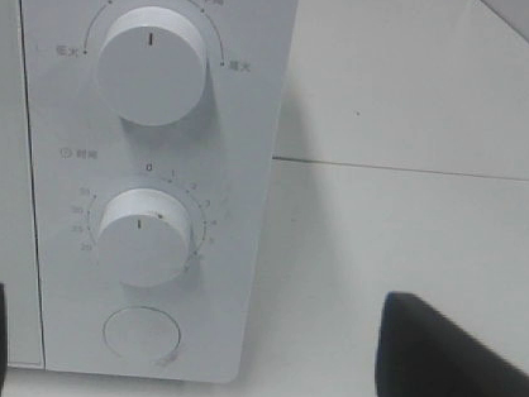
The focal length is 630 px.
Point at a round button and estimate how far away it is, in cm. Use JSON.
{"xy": [143, 334], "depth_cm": 29.1}
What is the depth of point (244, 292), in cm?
27.9
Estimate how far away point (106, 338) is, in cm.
29.3
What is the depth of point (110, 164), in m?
0.246
